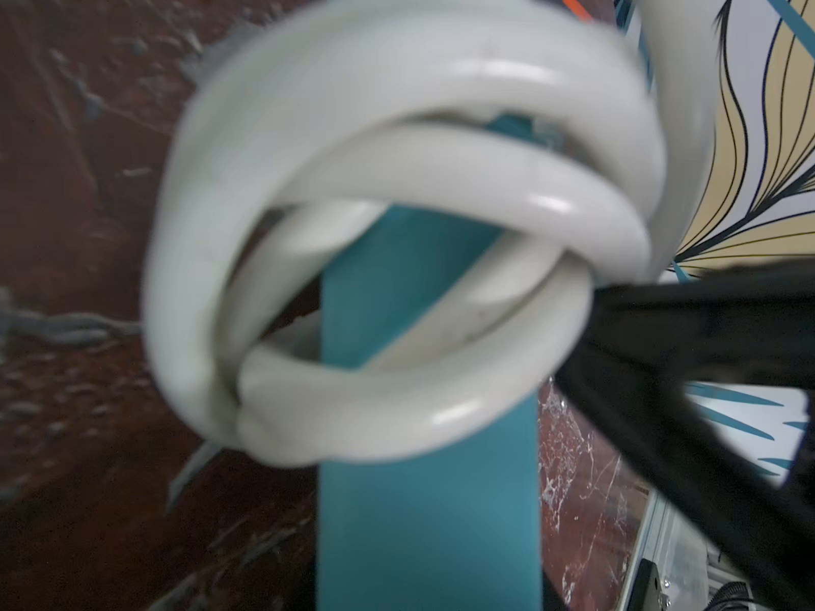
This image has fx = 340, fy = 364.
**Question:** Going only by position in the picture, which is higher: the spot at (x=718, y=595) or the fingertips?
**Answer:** The fingertips

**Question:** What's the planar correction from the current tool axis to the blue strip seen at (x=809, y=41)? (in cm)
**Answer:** Right: 30.8 centimeters, up: 14.0 centimeters

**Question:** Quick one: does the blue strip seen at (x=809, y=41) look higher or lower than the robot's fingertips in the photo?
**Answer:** Higher

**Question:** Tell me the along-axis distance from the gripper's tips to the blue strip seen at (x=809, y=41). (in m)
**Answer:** Roughly 0.269 meters

